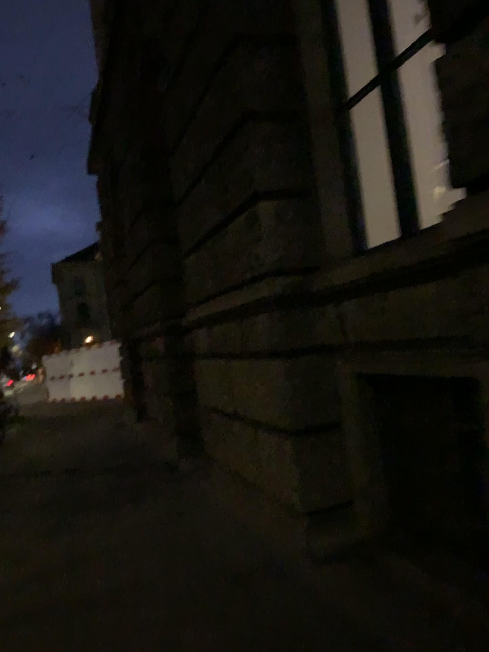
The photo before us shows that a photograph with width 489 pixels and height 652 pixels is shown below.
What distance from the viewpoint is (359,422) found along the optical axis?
3402mm

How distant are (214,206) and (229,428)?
1.83 metres

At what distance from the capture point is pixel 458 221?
1812mm

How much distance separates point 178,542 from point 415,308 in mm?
2647

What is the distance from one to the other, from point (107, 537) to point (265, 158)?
3.19 m

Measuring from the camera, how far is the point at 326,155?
357 cm

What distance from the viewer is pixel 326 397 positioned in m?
3.48

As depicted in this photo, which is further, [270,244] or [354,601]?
[270,244]

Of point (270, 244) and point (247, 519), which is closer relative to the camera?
point (270, 244)

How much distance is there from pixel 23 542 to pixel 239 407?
2140 millimetres

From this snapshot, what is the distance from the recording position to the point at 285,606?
2840mm

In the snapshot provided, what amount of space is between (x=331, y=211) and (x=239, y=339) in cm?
114

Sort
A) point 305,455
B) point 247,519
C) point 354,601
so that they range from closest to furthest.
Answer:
point 354,601, point 305,455, point 247,519

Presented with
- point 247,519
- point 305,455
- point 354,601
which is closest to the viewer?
point 354,601

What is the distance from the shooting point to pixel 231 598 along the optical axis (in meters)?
3.03

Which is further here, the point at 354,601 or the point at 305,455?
the point at 305,455

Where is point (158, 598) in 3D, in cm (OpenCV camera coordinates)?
(-50, 164, 319)

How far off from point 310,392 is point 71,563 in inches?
86.1

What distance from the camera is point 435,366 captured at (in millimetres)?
2658

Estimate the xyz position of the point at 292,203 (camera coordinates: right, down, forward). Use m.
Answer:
(0.32, -0.74, 3.52)

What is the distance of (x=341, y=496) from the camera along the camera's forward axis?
3492 millimetres

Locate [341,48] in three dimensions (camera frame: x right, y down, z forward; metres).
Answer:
(0.67, -1.85, 3.73)

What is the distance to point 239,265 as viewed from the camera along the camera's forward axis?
3967 millimetres
